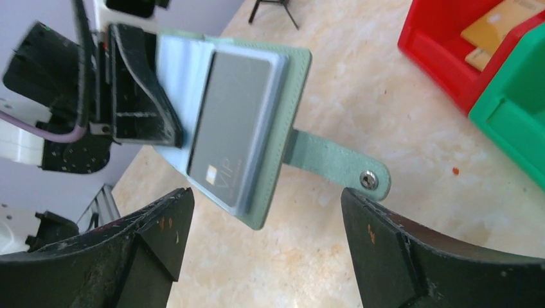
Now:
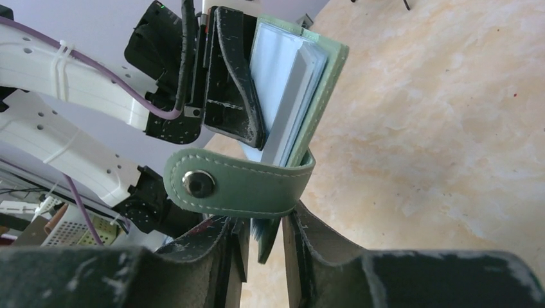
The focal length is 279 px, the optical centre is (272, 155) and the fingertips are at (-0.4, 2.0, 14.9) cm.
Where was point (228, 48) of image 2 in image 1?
[132, 61]
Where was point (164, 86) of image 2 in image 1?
[60, 112]
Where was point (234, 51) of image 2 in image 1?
[139, 63]
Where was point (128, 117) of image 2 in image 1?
[15, 154]
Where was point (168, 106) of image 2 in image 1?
[68, 131]
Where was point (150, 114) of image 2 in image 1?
[45, 144]
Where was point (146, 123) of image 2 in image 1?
[41, 157]
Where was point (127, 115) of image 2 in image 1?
[14, 151]
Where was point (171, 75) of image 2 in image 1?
[67, 99]
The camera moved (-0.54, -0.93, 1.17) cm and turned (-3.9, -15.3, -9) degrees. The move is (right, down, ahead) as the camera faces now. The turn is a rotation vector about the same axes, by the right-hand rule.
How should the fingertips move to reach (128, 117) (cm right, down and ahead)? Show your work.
In image 1: (15, 154)
Lens distortion: small
With the camera's turn undone = (15, 154) rotated by (3.9, 15.3, 9) degrees = (130, 108)
Parallax in y = 108 - 117 = -9 px, too small to triangulate
Depth by eye ≈ 33.7 cm
Right of the camera ≈ -17.6 cm
Down from the camera ≈ -4.7 cm
Offset = (right, down, depth) - fingertips = (-17.6, -4.7, 33.7) - (-0.4, 2.0, 14.9) = (-17.2, -6.7, 18.8) cm
Between the fingers? no
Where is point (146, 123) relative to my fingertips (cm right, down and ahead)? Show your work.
In image 1: (41, 157)
Lens distortion: small
With the camera's turn undone = (41, 157) rotated by (3.9, 15.3, 9) degrees = (148, 114)
Parallax in y = 114 - 123 = -9 px, too small to triangulate
Depth by eye ≈ 33.7 cm
Right of the camera ≈ -15.4 cm
Down from the camera ≈ -4.0 cm
Offset = (right, down, depth) - fingertips = (-15.4, -4.0, 33.7) - (-0.4, 2.0, 14.9) = (-15.0, -6.0, 18.8) cm
Between the fingers? no
